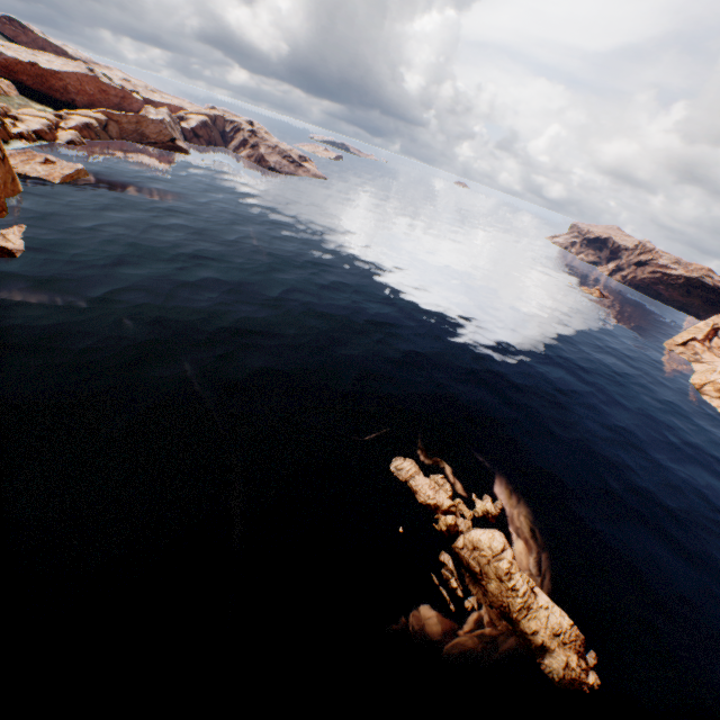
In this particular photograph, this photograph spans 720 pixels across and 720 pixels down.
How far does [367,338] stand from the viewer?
47.3 meters

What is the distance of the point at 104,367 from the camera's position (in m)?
30.3

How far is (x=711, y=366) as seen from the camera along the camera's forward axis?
75.9 metres

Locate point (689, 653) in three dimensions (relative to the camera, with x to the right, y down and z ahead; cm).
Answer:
(2239, 1994, 2450)

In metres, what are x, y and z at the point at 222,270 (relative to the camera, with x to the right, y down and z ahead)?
(-19.61, -12.72, 51.22)

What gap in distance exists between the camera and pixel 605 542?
30.3 meters

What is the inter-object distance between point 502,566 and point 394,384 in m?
20.9

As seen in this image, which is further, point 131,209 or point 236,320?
point 131,209

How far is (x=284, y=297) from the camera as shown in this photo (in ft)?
164

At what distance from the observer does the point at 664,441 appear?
1871 inches

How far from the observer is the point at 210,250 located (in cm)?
5572

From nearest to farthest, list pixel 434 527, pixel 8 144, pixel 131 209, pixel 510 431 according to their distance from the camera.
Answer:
pixel 434 527 → pixel 510 431 → pixel 131 209 → pixel 8 144

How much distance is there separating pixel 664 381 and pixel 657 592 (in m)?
51.9

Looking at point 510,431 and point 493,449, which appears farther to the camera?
point 510,431

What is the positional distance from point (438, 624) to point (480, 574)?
4533 mm

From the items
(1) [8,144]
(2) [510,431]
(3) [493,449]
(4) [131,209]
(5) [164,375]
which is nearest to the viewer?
(5) [164,375]

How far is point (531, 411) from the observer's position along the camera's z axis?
4416 centimetres

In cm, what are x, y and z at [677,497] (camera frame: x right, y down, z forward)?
(3382, 1467, 3831)

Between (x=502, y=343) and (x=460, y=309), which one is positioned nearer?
(x=502, y=343)

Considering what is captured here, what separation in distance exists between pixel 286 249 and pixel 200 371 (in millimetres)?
38757

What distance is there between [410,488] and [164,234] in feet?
172

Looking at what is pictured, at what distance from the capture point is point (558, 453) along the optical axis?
127 ft

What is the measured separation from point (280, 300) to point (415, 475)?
30.1 metres
